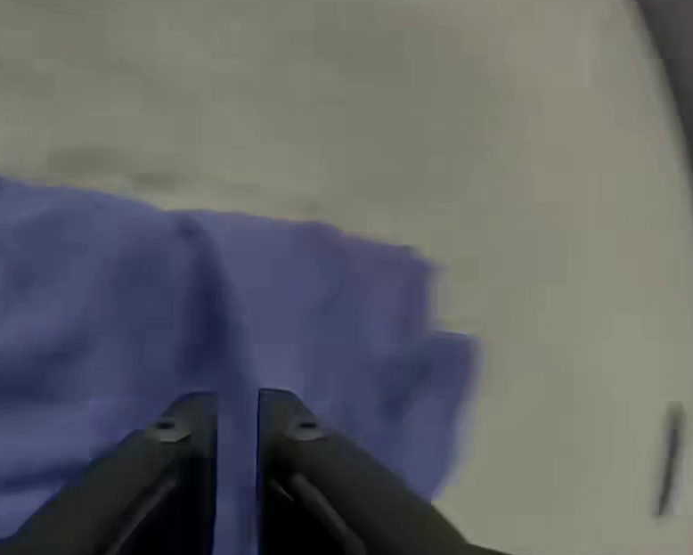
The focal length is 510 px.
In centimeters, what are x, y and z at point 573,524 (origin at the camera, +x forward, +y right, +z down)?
(37.0, 19.0, 20.4)

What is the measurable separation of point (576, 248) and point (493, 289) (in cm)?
15.1

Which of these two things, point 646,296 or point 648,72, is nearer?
point 646,296

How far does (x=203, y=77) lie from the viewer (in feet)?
0.737

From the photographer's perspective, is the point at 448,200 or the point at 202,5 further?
the point at 448,200

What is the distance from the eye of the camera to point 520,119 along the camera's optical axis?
42.4 centimetres

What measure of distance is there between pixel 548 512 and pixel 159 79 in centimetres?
38.6

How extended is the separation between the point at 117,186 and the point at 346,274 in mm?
120

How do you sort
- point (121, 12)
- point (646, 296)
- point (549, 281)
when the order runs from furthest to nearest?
point (646, 296)
point (549, 281)
point (121, 12)

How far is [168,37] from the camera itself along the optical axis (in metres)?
0.215

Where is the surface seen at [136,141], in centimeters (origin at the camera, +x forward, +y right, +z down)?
(19.7, -8.9, -5.7)

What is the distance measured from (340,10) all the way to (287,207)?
152 mm

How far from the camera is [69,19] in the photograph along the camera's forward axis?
18.1 cm

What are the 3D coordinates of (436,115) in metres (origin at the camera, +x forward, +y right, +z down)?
(0.340, 0.065, -0.110)

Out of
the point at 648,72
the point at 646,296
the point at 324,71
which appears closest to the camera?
the point at 324,71

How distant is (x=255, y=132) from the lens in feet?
0.786

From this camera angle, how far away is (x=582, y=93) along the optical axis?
555 millimetres

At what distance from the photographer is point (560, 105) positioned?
498 mm

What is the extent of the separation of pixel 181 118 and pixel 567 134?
41.9 centimetres

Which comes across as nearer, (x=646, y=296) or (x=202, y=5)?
(x=202, y=5)

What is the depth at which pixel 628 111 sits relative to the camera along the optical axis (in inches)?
26.77

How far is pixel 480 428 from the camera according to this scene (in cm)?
30.6

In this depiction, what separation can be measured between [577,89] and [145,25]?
517 millimetres
